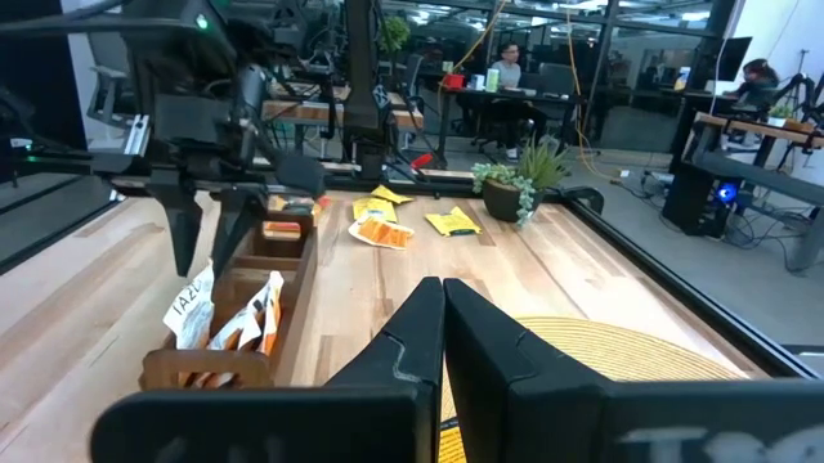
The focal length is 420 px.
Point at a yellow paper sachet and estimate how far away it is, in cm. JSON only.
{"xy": [374, 206], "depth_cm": 67.1}
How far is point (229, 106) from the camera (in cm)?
31.2
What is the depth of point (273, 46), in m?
0.386
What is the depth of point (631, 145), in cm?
459.5
